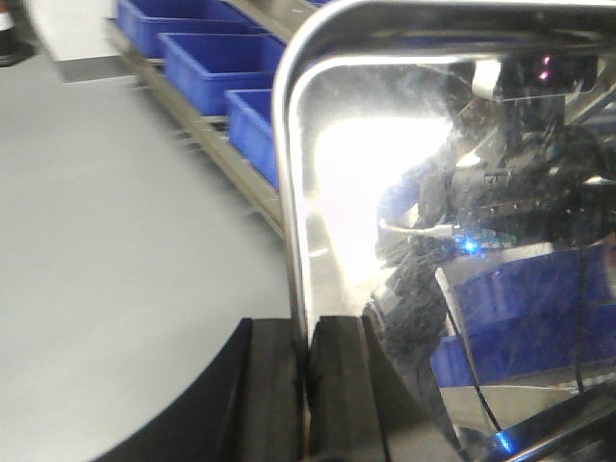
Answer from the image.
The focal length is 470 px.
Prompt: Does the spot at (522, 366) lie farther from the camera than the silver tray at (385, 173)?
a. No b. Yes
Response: b.

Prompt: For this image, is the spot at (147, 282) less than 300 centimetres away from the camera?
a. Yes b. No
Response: a.

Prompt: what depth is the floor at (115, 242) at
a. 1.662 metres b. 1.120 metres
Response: a.

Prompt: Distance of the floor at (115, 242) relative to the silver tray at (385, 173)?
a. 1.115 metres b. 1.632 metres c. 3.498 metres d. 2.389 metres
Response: b.

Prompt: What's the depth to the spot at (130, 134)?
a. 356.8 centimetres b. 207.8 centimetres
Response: b.

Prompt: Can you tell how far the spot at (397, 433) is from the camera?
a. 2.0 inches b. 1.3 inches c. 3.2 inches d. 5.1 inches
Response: c.

